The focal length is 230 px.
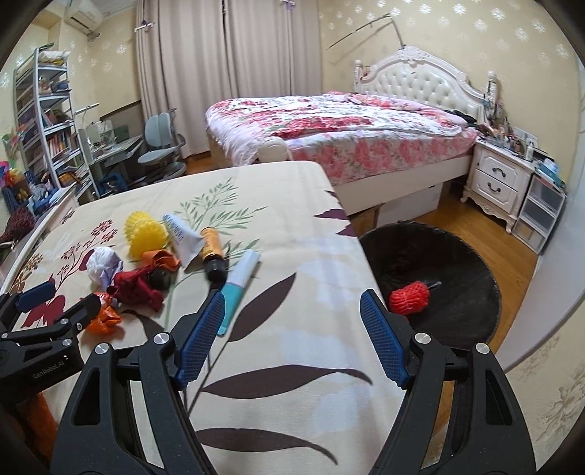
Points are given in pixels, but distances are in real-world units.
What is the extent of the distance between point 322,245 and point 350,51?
11.226 ft

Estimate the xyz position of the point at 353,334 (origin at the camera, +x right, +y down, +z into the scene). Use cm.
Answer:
(5.0, 8.3, 17.1)

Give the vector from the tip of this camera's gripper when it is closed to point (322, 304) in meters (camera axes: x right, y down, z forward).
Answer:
(0.025, 0.025, 0.067)

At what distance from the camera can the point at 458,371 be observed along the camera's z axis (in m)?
0.05

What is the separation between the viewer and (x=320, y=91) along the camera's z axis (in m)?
2.88

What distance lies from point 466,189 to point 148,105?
3428 millimetres

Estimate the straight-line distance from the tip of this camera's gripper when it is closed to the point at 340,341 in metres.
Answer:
0.07

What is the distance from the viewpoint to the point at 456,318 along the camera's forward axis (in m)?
0.28

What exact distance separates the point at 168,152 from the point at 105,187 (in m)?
0.78

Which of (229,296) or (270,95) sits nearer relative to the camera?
(229,296)

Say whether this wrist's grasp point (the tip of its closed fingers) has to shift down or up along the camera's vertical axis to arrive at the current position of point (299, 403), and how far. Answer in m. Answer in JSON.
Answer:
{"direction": "down", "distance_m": 0.081}

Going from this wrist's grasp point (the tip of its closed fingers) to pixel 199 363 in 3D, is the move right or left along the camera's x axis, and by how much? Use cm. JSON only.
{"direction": "left", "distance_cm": 3.8}

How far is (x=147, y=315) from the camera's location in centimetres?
18.1

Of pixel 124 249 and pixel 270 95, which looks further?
pixel 270 95

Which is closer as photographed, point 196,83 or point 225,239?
point 225,239

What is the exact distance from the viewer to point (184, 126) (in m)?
2.37

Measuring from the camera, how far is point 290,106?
1.38 metres

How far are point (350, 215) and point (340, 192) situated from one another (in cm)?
17.3

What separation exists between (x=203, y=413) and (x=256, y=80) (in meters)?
3.20

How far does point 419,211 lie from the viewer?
4.366 ft

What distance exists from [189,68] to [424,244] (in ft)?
9.86

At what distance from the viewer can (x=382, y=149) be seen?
85.9 centimetres

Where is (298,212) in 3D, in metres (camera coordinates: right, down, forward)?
(0.007, -0.032, 0.313)

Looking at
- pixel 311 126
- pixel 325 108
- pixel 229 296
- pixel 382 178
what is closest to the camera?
pixel 229 296

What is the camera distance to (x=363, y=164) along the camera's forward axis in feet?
2.82

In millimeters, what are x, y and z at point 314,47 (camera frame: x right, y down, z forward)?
(309, -2744, 2420)

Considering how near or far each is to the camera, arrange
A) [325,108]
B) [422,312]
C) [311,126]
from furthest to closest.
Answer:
[325,108], [311,126], [422,312]
